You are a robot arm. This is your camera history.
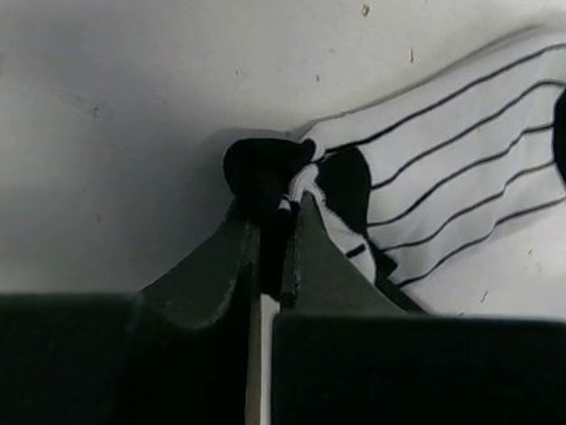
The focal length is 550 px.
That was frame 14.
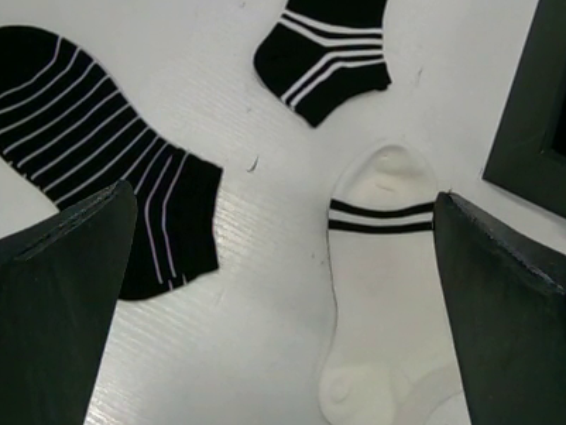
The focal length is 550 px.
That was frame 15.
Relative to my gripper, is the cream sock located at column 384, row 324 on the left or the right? Relative to the gripper, the cream sock located at column 384, row 324 is on the right.
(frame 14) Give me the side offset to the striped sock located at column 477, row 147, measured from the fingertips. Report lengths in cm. To be in line with the striped sock located at column 477, row 147, the fingertips should slide 6.8 centimeters to the right.
